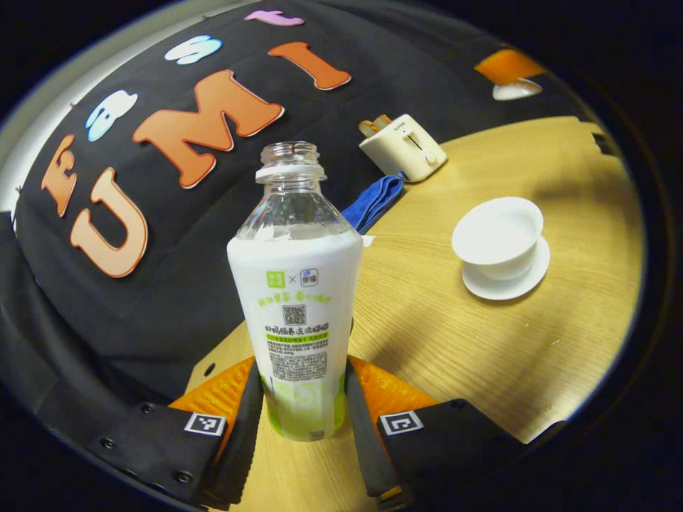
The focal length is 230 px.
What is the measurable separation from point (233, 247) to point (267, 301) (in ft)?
0.092

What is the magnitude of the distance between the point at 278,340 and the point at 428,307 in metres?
0.183

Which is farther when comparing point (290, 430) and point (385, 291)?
point (385, 291)

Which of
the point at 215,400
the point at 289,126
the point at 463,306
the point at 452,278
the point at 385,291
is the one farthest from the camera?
the point at 289,126

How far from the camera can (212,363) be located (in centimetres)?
46.8

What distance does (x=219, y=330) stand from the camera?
22.97 inches

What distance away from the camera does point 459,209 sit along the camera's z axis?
1.056ft

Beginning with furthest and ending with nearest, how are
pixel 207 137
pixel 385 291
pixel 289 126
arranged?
pixel 289 126, pixel 207 137, pixel 385 291

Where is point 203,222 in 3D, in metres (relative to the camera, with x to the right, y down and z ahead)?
(-0.350, -0.103, 0.498)

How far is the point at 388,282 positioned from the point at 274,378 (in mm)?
236

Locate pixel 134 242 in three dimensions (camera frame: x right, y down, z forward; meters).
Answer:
(-0.549, -0.047, 0.420)

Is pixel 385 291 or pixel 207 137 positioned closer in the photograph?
pixel 385 291

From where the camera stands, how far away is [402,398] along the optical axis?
8.7cm

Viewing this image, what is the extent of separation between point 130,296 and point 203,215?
369mm

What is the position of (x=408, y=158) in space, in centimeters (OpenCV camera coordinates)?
(16.0, -24.9, 45.9)

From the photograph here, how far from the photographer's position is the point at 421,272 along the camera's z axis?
27.9 cm

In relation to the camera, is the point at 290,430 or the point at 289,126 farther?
the point at 289,126

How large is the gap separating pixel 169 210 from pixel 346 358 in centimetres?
58.8

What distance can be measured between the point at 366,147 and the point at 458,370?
1.817 feet

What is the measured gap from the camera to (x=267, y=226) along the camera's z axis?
0.272 ft

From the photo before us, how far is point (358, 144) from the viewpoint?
609 mm

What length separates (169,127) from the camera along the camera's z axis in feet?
1.250

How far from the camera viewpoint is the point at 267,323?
86mm
